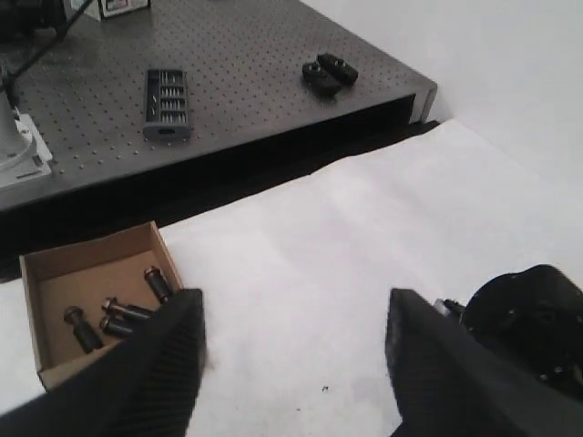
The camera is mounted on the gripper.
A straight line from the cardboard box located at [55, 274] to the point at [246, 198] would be twenty-eight centimetres long.
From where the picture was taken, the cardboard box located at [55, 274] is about fifty-four centimetres away.
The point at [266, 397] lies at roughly forty-seven centimetres from the camera.
